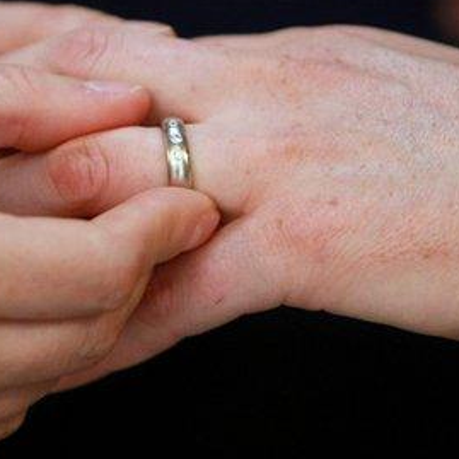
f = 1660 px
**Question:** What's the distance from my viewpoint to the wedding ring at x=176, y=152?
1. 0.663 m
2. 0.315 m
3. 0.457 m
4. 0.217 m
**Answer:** 3

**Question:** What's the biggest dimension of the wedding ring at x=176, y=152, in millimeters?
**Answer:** 19 mm

